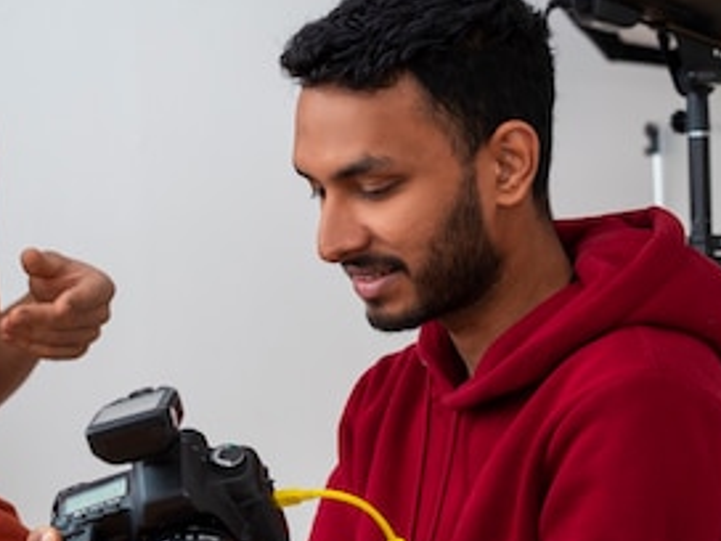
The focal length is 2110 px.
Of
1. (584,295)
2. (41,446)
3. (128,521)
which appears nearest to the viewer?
(128,521)

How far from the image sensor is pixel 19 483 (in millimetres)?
2957

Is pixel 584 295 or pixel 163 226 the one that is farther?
pixel 163 226

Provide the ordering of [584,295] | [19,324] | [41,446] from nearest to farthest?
1. [584,295]
2. [19,324]
3. [41,446]

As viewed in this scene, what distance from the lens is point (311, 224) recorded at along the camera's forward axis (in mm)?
3226

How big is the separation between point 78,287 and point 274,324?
5.13 feet

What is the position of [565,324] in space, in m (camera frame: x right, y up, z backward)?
(0.12, -0.03, -1.25)

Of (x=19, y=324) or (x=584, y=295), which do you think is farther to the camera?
(x=19, y=324)

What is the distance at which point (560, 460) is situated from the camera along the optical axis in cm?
122

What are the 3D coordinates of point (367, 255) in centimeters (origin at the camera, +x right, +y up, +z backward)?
(0, 1, -128)

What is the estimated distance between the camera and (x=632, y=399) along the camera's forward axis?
119 centimetres

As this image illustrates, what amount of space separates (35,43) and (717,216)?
3.85ft

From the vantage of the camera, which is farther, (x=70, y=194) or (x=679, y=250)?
(x=70, y=194)

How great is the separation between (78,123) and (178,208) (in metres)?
0.20

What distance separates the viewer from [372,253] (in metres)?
1.27

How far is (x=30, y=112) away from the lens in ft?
9.86

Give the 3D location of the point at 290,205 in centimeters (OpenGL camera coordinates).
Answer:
(-11, 10, -319)

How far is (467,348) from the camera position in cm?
136

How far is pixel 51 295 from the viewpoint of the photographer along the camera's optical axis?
1.66 m

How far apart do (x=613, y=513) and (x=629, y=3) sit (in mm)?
1326

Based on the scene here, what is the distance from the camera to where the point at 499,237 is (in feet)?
4.31

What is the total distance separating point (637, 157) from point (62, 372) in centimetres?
104

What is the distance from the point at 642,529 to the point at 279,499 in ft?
0.65
